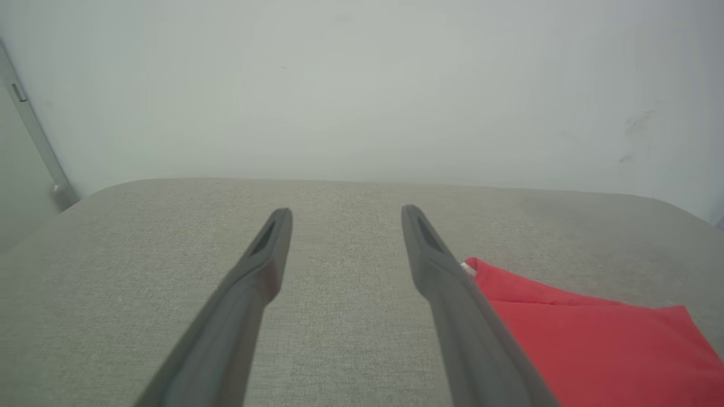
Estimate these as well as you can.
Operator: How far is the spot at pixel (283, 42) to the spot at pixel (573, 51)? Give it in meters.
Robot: 0.594 meters
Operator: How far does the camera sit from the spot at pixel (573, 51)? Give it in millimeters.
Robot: 561 millimeters
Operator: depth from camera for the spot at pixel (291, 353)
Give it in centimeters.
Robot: 21.6 centimeters
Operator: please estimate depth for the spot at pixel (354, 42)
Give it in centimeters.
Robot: 53.3 centimeters
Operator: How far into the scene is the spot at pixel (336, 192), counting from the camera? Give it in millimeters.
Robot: 450 millimeters
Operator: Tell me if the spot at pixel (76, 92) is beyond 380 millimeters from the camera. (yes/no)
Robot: yes
